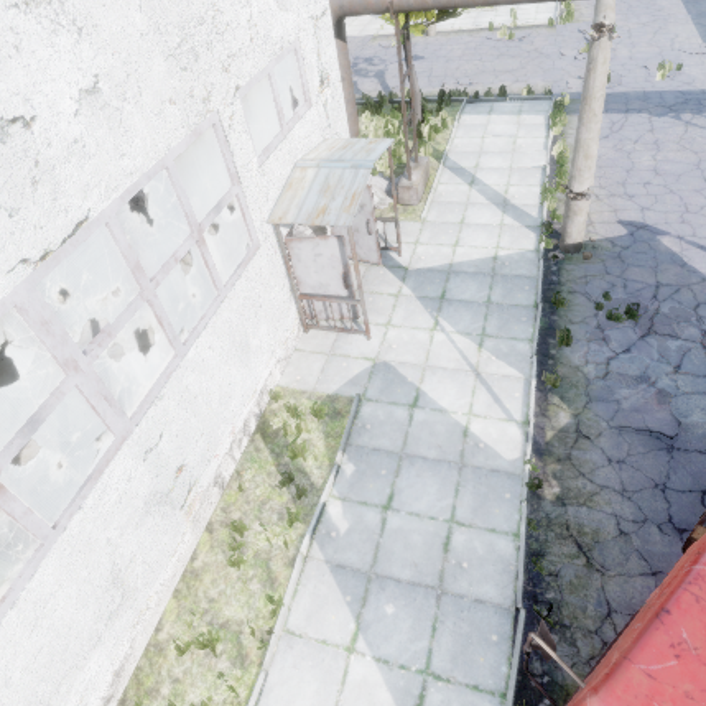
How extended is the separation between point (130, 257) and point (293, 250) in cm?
432

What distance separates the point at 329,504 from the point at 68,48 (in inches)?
277

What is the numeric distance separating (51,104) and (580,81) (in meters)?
19.3

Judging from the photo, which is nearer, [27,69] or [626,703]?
[626,703]

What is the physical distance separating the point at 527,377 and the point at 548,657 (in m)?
6.11

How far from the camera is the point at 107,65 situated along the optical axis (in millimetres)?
5507

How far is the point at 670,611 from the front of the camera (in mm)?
3687

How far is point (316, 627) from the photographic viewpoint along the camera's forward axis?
7.58 m

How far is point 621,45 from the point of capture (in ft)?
67.1

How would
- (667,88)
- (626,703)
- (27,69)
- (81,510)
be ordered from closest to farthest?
(626,703) → (27,69) → (81,510) → (667,88)

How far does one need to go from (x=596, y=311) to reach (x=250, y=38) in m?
8.30

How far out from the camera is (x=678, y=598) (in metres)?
3.73

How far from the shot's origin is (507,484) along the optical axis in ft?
28.0

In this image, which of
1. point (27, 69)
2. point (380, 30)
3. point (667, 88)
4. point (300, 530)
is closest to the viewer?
point (27, 69)

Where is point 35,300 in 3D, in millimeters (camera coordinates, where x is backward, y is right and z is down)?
(-5219, -3129, -545)

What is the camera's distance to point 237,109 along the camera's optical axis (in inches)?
314

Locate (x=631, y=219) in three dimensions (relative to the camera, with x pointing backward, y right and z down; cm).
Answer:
(-1260, 685, -333)

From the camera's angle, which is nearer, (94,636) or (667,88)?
(94,636)

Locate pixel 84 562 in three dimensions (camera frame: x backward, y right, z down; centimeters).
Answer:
(-639, -309, 237)

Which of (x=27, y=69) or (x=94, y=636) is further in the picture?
(x=94, y=636)

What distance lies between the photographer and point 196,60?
6.87 m

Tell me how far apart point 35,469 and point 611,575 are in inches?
383

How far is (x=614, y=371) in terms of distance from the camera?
9.67 meters
